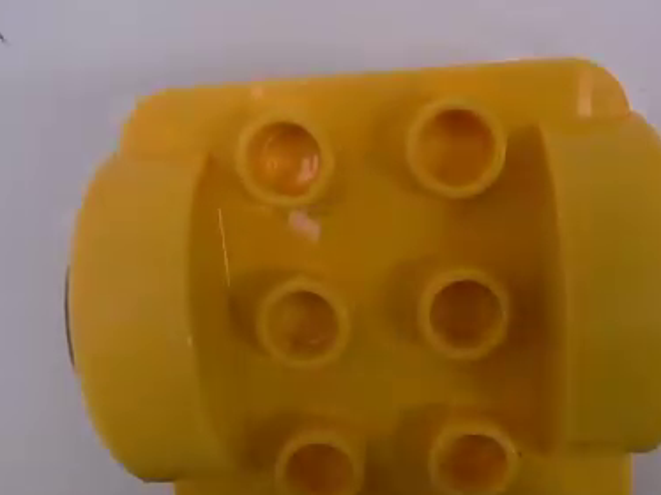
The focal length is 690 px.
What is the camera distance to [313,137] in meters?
0.070

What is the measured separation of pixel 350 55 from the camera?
11.0 centimetres

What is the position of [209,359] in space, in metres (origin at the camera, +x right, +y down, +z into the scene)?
(-0.012, 0.011, 0.070)

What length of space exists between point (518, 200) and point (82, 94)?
7.9cm

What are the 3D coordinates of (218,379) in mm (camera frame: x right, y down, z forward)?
(-11, 13, 71)

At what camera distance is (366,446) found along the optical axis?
7.4cm

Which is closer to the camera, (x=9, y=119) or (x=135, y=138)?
(x=135, y=138)

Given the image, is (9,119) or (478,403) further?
(9,119)

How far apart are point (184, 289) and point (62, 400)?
6.8 centimetres

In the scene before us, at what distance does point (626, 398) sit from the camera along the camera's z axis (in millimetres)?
63

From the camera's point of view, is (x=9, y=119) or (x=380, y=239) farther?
(x=9, y=119)

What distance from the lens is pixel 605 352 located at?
0.062 m

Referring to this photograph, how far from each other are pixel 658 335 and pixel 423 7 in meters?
0.066

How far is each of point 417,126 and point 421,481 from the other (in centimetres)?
3.8

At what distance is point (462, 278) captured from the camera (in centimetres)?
6.7

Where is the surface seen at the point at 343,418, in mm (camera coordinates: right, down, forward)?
(1, 18, 74)

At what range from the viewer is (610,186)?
64 millimetres

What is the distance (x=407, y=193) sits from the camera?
7.1 cm

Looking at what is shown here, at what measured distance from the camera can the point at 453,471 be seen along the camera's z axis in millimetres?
71

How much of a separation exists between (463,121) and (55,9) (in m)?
0.079
